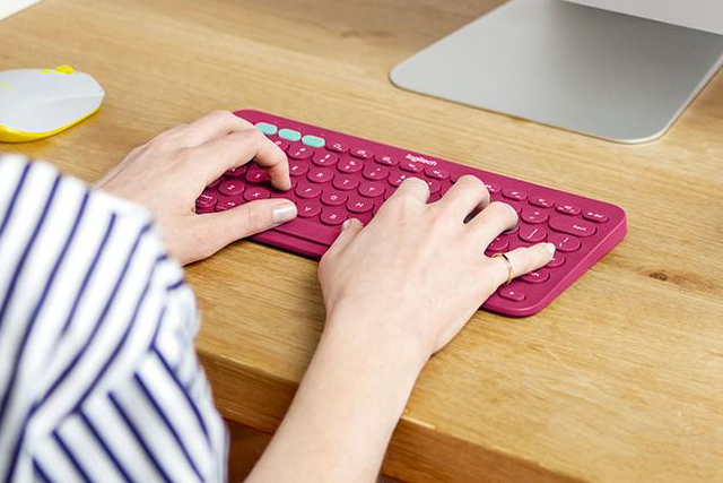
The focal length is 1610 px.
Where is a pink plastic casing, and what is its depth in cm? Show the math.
Position in the image: (502, 188)
Opposite edges: (227, 174), (613, 246)
Size in pixels = √((613 − 227)² + (246 − 174)²) = 393 px
Physical size ≈ 25.4 cm
Depth = focal length × physical size ÷ size in pixels = 1610 × 25.4 ÷ 393 = 104.1 cm
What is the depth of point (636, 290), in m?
1.00
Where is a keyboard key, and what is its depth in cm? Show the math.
Position in the image: (572, 226)
Opposite edges: (550, 222), (594, 232)
Size in pixels = √((594 − 550)² + (232 − 222)²) = 45 px
Physical size ≈ 2.9 cm
Depth = focal length × physical size ÷ size in pixels = 1610 × 2.9 ÷ 45 = 103.8 cm
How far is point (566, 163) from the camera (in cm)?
113.0
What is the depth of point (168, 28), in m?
1.31
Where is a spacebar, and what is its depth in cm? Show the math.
Position in the image: (310, 231)
Opposite edges: (273, 229), (338, 235)
Size in pixels = √((338 − 273)² + (235 − 229)²) = 65 px
Physical size ≈ 4.2 cm
Depth = focal length × physical size ÷ size in pixels = 1610 × 4.2 ÷ 65 = 104.0 cm
